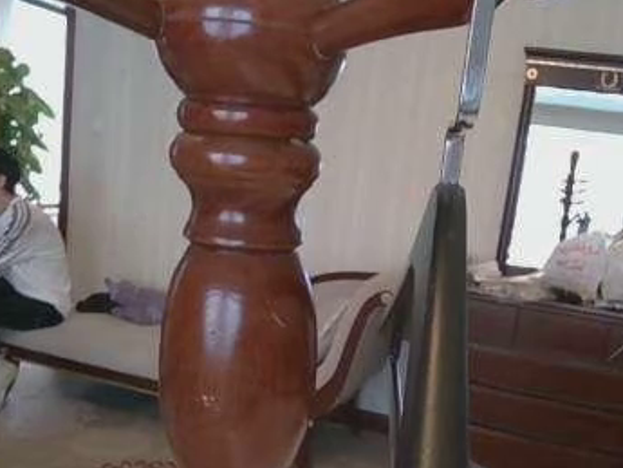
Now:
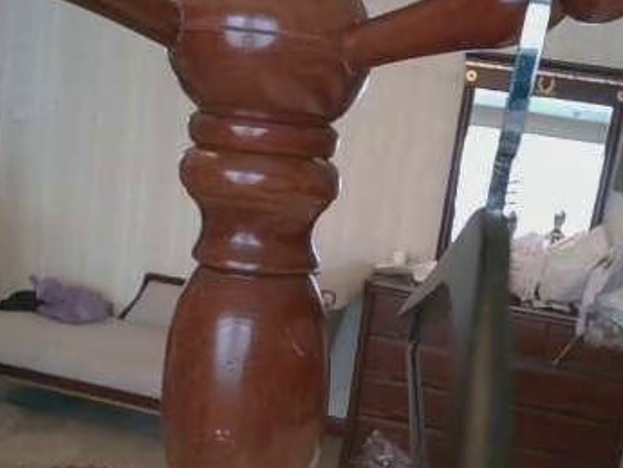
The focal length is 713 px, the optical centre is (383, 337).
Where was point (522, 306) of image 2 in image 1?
[584, 305]
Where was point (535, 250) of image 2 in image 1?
[597, 248]
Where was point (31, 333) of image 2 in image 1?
[105, 333]
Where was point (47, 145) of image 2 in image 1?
[122, 154]
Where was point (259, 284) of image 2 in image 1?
[243, 259]
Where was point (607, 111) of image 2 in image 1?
out of view
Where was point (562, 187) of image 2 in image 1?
out of view
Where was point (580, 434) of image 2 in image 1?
out of view
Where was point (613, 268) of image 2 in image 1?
out of view
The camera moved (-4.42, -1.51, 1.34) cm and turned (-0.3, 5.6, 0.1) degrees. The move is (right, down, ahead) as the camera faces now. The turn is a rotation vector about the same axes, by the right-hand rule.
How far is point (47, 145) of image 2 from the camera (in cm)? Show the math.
Match in image 1: (122, 154)
Lens distortion: small
Corrected for the turn = (122, 154) rotated by (0.3, -5.6, -0.1) degrees = (39, 143)
Shift in x = 39 - 47 = -8 px, too small to triangulate
Depth by eye ≈ 358.7 cm
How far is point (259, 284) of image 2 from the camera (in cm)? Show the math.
Match in image 1: (243, 259)
Lens distortion: small
Corrected for the turn = (243, 259) rotated by (0.3, -5.6, -0.1) degrees = (169, 254)
Shift in x = 169 - 259 = -90 px
Pixels from centre = 169 - 383 = -214 px
Depth = (focal length * move right - pixels from centre * move ahead) / shift = (713 * (-4.42) - (-214) * 1.34) / (-90) = (-3151.46 - (-286.76)) / (-90) = -2864.7 / (-90) = 31.8 cm
